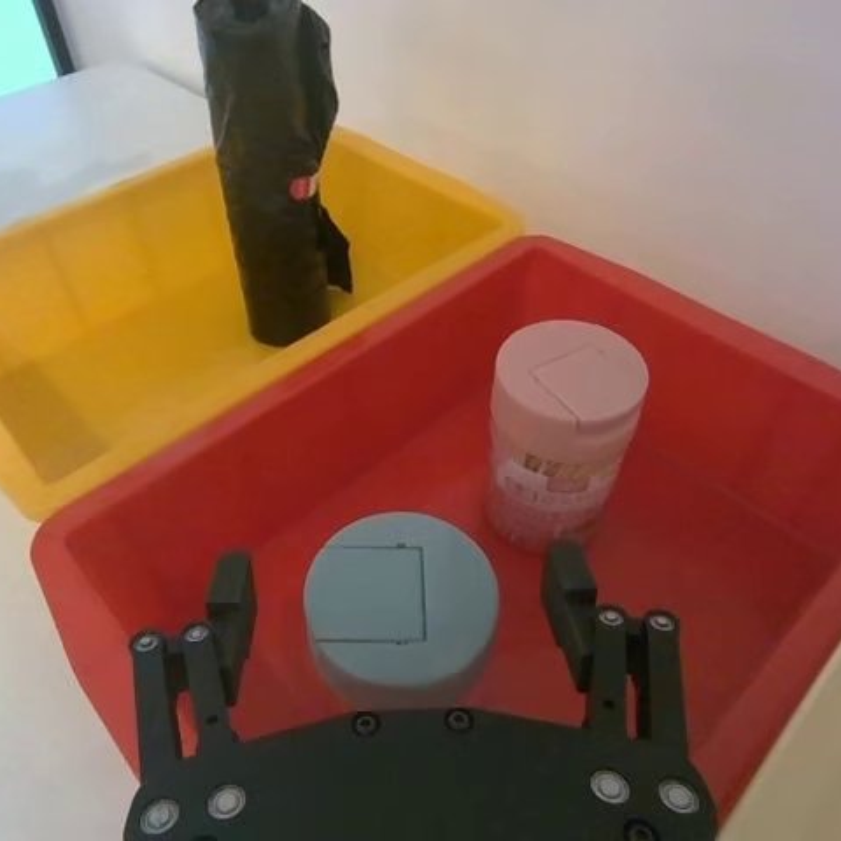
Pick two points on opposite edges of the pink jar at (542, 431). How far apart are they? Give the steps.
Physical size ≈ 4.5 cm
Edge pixels: (490, 425), (629, 443)
Size in pixels = √((629 - 490)² + (443 - 425)²) = 140 px
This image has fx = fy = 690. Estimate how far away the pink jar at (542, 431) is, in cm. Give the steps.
Distance from the camera = focal length · physical size / size in pixels = 690 · 4.5 / 140 = 22.2 cm
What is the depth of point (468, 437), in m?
0.31
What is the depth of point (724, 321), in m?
0.26
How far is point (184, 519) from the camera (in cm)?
23.4
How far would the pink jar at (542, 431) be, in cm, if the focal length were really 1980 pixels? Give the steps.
Distance from the camera = focal length · physical size / size in pixels = 1980 · 4.5 / 140 = 63.6 cm
